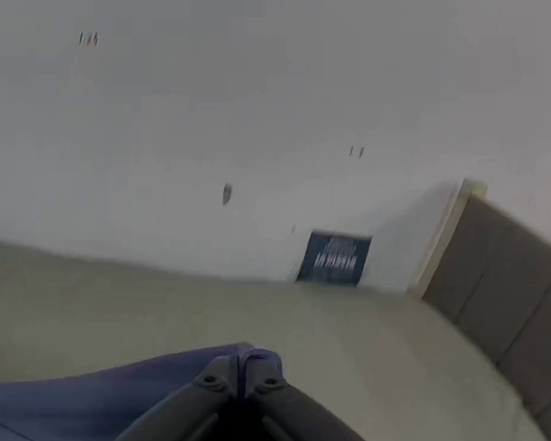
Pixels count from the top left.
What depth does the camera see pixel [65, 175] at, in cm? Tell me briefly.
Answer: The depth at pixel [65, 175] is 63.4cm.
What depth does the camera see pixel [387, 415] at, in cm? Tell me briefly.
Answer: The depth at pixel [387, 415] is 45.6cm.
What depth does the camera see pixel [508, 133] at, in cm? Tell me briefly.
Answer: The depth at pixel [508, 133] is 81.8cm.
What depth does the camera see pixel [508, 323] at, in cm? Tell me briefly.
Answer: The depth at pixel [508, 323] is 59.7cm.
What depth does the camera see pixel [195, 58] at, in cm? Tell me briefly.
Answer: The depth at pixel [195, 58] is 59.5cm.
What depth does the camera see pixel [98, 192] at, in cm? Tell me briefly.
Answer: The depth at pixel [98, 192] is 66.8cm.
